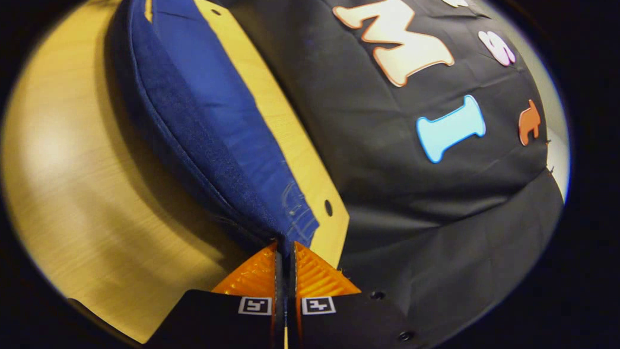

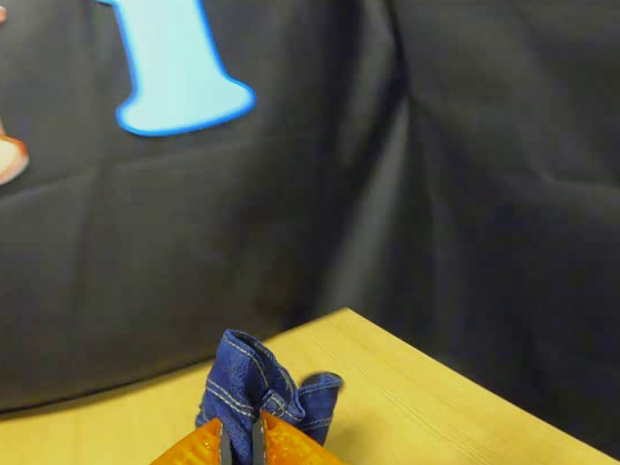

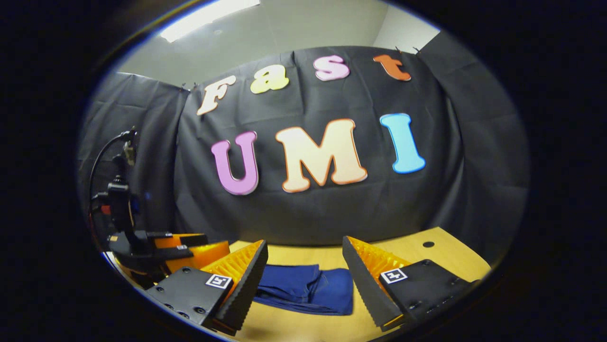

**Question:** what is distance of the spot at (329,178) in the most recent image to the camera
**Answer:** 0.58 m.

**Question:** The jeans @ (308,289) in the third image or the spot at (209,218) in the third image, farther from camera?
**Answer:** The spot at (209,218) in the third image.

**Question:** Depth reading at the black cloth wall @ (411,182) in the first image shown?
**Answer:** 0.62 m.

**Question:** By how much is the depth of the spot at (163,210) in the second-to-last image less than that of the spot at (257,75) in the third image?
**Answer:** 0.30 m.

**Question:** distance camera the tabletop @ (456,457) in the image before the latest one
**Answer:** 0.25 m.

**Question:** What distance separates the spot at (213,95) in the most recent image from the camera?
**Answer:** 0.74 m.

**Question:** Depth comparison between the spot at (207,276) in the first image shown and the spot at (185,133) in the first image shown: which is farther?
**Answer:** The spot at (207,276) in the first image shown.

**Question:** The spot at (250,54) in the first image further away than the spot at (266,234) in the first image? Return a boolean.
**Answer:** True

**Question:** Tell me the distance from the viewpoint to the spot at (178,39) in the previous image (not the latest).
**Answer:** 0.33 m.

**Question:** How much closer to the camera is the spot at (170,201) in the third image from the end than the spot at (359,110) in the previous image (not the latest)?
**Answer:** 0.37 m.

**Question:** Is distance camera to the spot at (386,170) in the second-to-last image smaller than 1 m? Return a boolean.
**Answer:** True

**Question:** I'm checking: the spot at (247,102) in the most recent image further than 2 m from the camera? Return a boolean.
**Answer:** False

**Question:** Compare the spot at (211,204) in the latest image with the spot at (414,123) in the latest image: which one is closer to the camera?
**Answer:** The spot at (414,123) in the latest image.

